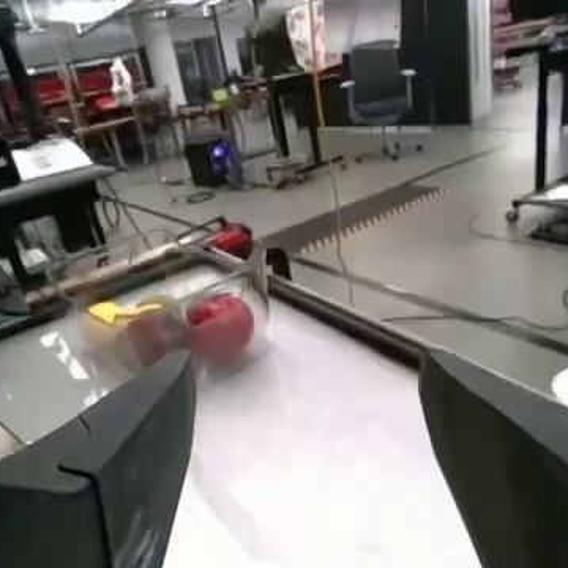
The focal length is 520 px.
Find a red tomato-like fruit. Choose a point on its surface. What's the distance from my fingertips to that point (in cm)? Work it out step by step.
Where the fingertips would meet: at (307, 376), depth ≈ 10.9 cm
Red tomato-like fruit: at (220, 316), depth ≈ 50.3 cm
Forward = object depth - fingertip depth = 50.3 - 10.9 = 39.4 cm
Right of the fingertips ≈ -4.7 cm
Down from the fingertips ≈ 0.8 cm
Total distance = √(forward² + right² + down²) = √(39.4² + (-4.7)² + 0.8²) = 39.7 cm
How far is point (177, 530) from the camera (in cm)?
35.8
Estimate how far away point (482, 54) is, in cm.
505.8
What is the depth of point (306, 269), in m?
3.114
